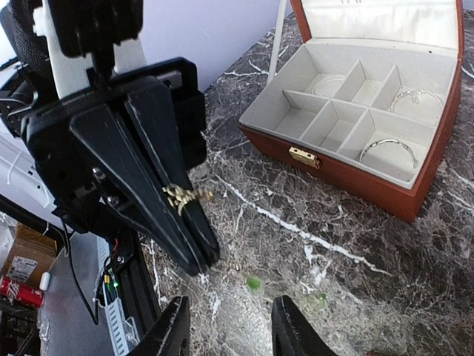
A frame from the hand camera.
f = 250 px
<question>Looking at the image, how far left or right of the fingertips is the cream-padded tray at [344, 96]? Answer in inches. Use a full sentence.</question>
<answer>In the left-right direction, the cream-padded tray at [344, 96] is displaced from the claw by 5.7 inches right.</answer>
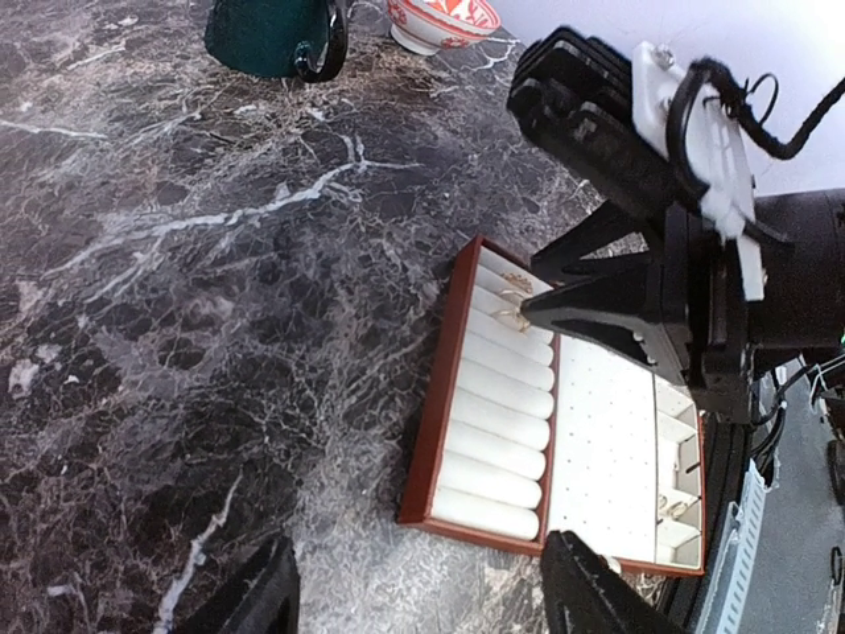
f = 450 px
<question>Looking at the image, how far left or right of the fingertips is the dark green mug at [266, 38]? Answer in inches. Use a full sentence.</question>
<answer>In the left-right direction, the dark green mug at [266, 38] is displaced from the claw by 3.7 inches left.</answer>
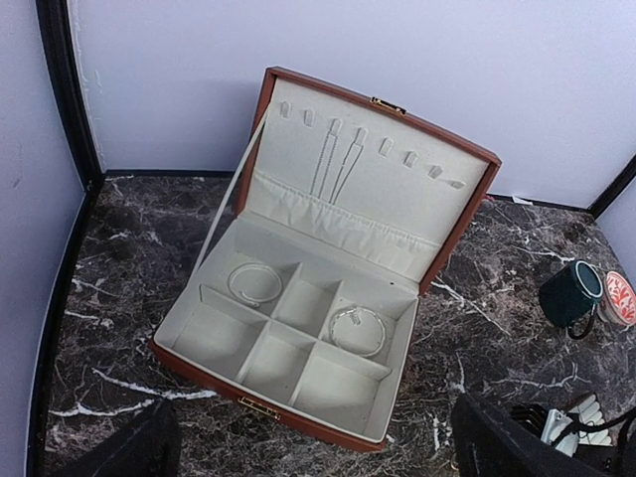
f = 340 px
<question>Looking at the image, how far left or right of the fingertips is the wooden box at [361, 194]? Answer in inches. Use a full sentence.</question>
<answer>In the left-right direction, the wooden box at [361, 194] is displaced from the claw by 1.9 inches right.</answer>
